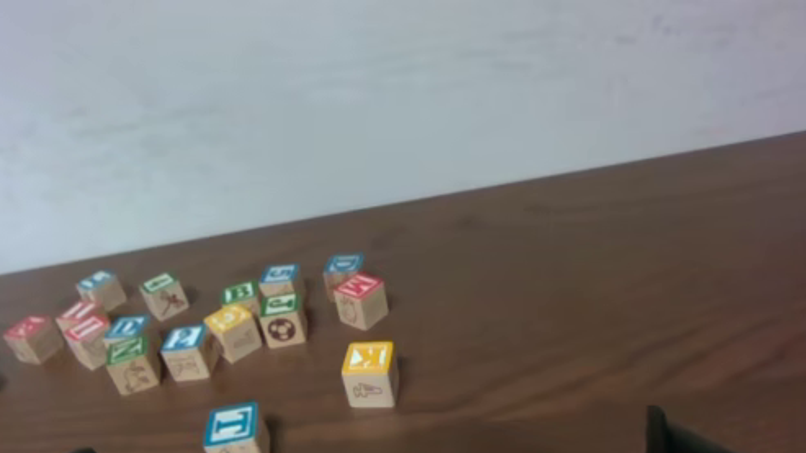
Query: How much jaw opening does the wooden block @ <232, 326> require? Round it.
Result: Approximately 3 cm
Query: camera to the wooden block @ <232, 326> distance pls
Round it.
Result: Approximately 40 cm
